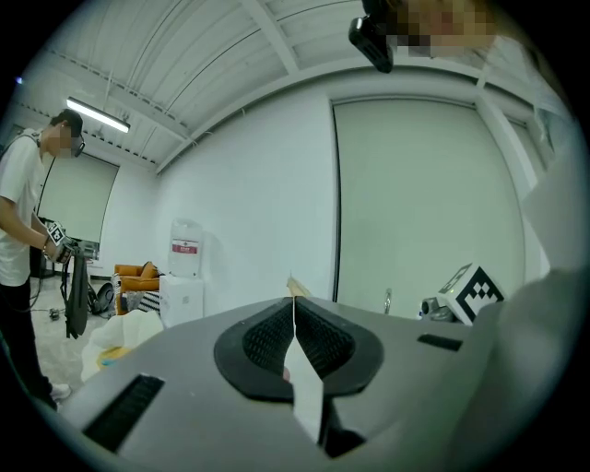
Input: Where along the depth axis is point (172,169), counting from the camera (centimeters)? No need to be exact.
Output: 212 cm
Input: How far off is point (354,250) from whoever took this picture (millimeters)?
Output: 771 mm
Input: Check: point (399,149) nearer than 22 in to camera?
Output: no
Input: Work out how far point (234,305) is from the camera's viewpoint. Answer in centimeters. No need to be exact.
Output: 87 cm
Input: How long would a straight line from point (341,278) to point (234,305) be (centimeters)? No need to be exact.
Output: 74 cm
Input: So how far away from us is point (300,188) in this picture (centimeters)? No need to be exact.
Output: 82 cm
